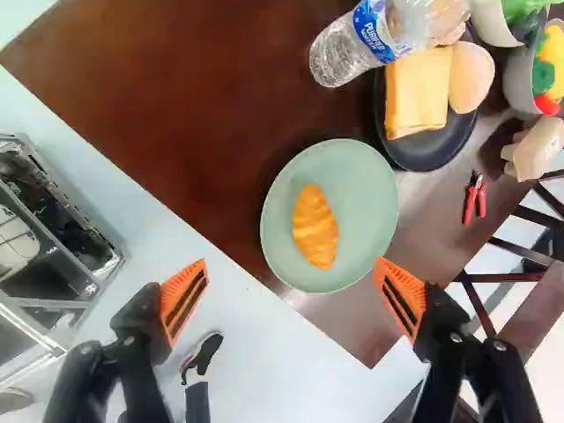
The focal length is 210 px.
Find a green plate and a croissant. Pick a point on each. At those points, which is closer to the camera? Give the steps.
Green plate: pixel (353, 175), depth ≈ 33.8 cm
Croissant: pixel (314, 224), depth ≈ 30.1 cm
Compare the depths: 30.1 < 33.8
Closer: croissant
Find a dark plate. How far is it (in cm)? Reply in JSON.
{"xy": [427, 150], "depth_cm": 38.5}
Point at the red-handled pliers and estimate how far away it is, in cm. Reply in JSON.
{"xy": [477, 189], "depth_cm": 46.6}
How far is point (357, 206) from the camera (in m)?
0.36
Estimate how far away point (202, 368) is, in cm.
113.4
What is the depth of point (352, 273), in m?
0.39
